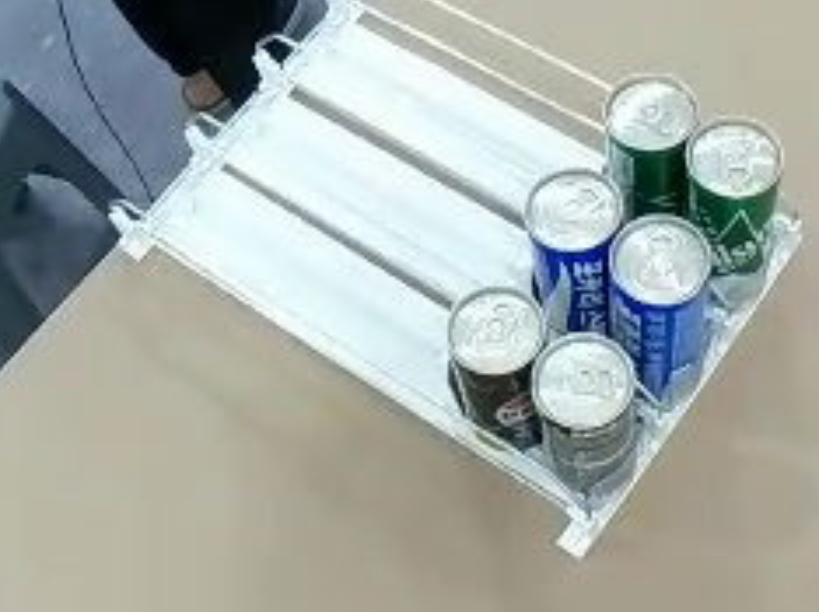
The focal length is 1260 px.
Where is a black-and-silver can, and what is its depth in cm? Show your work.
Location: (582, 382)
Edge pixels: (540, 414), (635, 414)
Size in the image = 635 - 540 = 95 px
True size ~ 4.7 cm
Distance = focal length * true size / size in the image = 1260 * 4.7 / 95 = 62.3 cm
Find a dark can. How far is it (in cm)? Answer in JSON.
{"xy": [495, 330], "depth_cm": 64.1}
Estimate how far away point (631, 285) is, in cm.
62.3
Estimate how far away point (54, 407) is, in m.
0.791
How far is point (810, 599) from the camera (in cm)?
68.7
